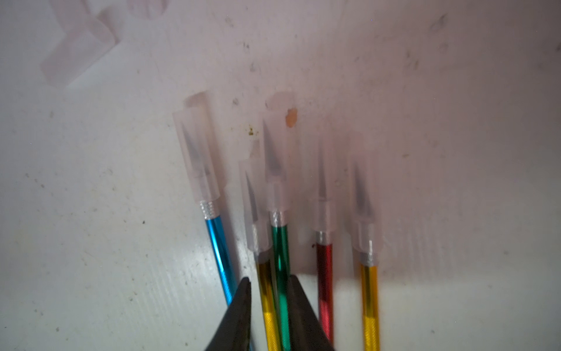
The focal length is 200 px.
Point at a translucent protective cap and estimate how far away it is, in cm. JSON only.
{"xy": [273, 143], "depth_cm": 9.5}
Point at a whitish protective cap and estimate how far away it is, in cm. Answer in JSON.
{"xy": [191, 135], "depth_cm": 10.0}
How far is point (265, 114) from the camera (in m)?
0.093
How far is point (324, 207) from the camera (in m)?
0.093
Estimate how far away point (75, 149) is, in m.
0.112
